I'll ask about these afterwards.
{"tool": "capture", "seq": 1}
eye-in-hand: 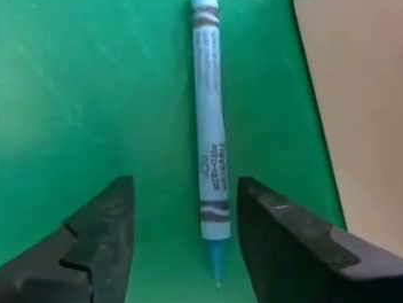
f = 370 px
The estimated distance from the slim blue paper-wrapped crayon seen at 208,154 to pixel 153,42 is 4.0 centimeters.
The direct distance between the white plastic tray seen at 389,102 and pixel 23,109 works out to 10.1 centimeters.
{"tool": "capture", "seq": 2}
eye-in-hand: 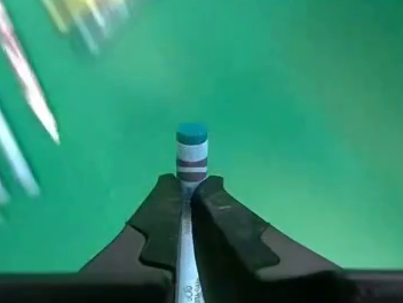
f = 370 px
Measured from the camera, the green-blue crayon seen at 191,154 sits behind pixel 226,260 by 2.3 centimeters.
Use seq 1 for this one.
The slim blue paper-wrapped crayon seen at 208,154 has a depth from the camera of 11.7 centimeters.
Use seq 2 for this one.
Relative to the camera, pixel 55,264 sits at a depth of 23.1 centimeters.
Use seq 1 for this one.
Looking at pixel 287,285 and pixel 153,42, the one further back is pixel 153,42.
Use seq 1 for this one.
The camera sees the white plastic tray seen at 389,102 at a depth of 10.1 centimeters.
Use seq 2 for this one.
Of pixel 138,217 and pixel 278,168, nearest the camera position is pixel 138,217.
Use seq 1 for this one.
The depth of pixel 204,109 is 11.7 centimeters.
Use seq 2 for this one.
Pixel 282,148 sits 21.0 centimeters from the camera.
